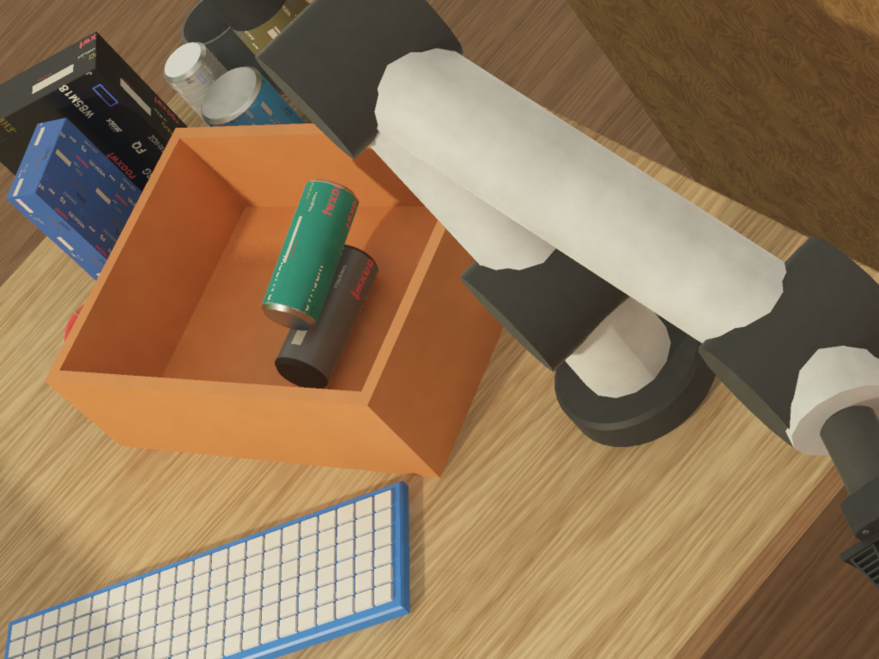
(1) What is the depth value of the keyboard at x=244, y=593? [m] Leave out the unit.
Solution: 1.85
(2) what is the distance from camera to the box at x=73, y=194 minus the distance to the surface at x=723, y=315
[m] Leave out the unit.
Solution: 0.63
(3) I need to know which of the surface at x=829, y=318 and the can at x=333, y=325 is farther from the camera.
Solution: can at x=333, y=325
(4) Between the keyboard at x=244, y=593 and the box at x=73, y=194, how far is it? [m] Leave out the unit.
Solution: 0.49
(5) Which one is less deep in the scene, the surface at x=135, y=78 or the surface at x=700, y=387?
Solution: surface at x=700, y=387
(6) Based on this photo, what's the distance between the can at x=333, y=325 and the surface at x=349, y=498? [m] Leave out the unit.
Solution: 0.17
(7) How far away from the viewer does the surface at x=349, y=498 sit? [m] Leave out the unit.
Solution: 1.87
(8) How much distance separates the camera from the surface at x=290, y=437? [m] Leave out the unit.
Solution: 1.88
